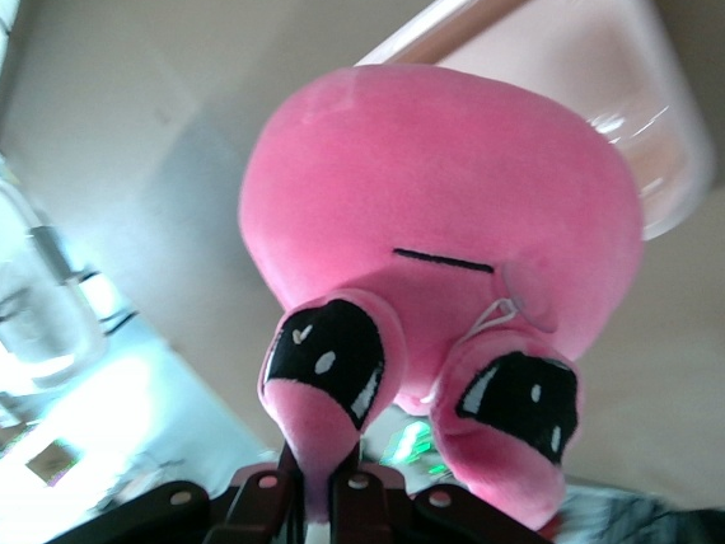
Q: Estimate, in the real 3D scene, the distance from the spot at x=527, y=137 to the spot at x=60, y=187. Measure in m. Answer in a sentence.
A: The segment joining the spot at x=527, y=137 and the spot at x=60, y=187 has a length of 1.275m.
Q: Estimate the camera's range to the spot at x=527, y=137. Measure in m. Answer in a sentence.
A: The camera is separated from the spot at x=527, y=137 by 0.167m.
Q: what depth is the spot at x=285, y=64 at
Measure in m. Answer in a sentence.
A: The camera sees the spot at x=285, y=64 at a depth of 0.629m.
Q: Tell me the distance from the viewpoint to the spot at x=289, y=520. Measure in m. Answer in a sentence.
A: In camera coordinates, the spot at x=289, y=520 has a depth of 0.115m.
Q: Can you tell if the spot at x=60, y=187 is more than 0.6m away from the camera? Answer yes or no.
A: Yes.
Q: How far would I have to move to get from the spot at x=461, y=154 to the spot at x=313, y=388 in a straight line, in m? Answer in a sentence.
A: The real-world distance between the spot at x=461, y=154 and the spot at x=313, y=388 is approximately 0.090m.
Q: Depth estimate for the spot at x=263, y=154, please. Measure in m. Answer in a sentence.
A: Judging by eye, the spot at x=263, y=154 is 0.180m from the camera.
